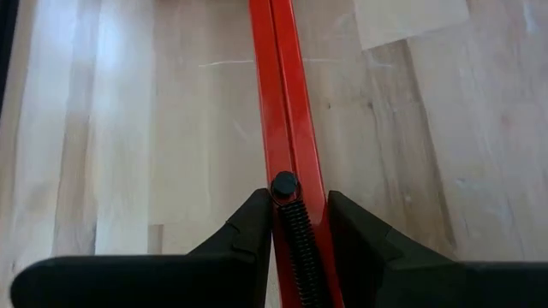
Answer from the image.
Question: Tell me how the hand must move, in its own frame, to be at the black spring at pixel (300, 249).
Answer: 0.2 centimeters left, 0.2 centimeters down, 2.4 centimeters back.

